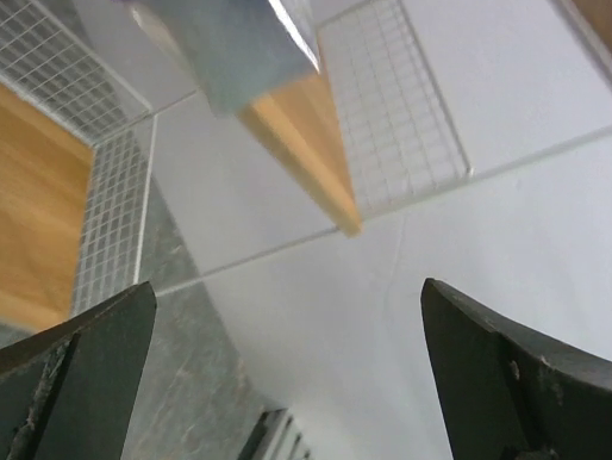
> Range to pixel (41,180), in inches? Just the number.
14.7
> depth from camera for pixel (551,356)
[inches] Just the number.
3.4
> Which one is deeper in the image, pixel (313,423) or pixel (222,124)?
pixel (313,423)
